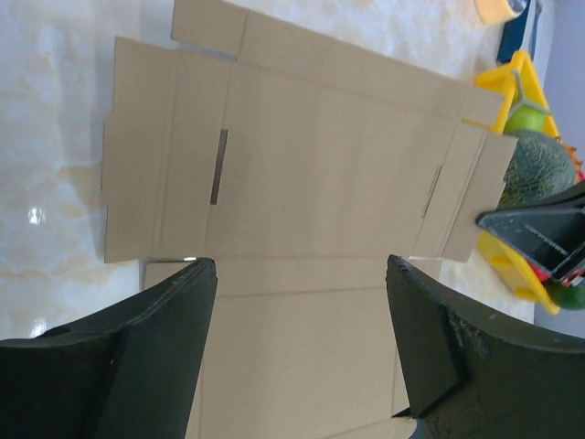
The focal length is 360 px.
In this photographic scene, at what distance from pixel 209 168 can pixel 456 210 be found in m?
0.23

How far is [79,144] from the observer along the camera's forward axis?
0.20 metres

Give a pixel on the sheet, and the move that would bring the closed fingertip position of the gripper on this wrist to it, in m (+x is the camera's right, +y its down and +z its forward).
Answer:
[320,155], offset (0.016, -0.065, 0.105)

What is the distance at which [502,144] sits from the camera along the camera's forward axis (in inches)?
12.40

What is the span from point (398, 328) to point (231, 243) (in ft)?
0.48

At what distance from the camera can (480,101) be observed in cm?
29.8

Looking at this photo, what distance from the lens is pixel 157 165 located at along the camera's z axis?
20.7 cm

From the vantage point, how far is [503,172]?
324 mm

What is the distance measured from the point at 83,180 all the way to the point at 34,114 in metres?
0.04

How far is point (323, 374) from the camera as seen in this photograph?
31.7 centimetres

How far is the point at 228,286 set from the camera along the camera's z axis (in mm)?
260

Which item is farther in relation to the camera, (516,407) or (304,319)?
(304,319)

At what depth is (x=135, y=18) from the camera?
22.2cm

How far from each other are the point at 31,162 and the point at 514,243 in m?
0.38

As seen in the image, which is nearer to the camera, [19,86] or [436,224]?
[19,86]

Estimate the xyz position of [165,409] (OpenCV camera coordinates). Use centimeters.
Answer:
(-3.5, 5.1, 9.5)

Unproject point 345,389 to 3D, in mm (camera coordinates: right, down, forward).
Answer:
(46, 158, 333)
